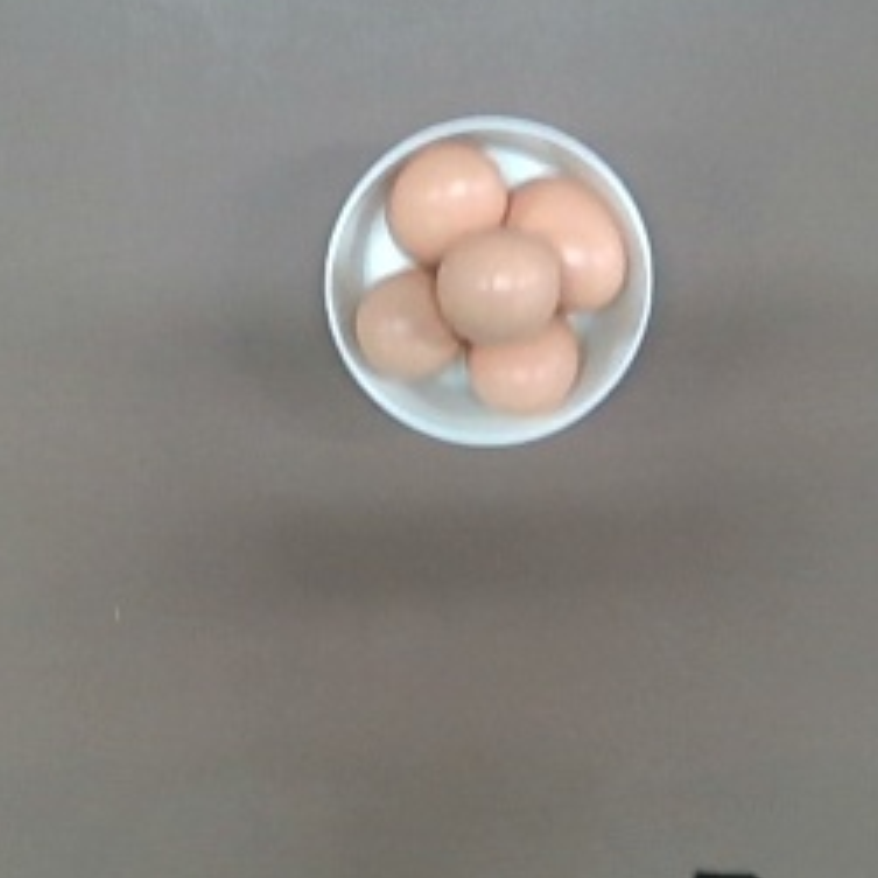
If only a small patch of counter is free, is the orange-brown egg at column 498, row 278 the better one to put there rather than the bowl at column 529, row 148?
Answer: yes
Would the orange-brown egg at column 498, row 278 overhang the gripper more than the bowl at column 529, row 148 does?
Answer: no
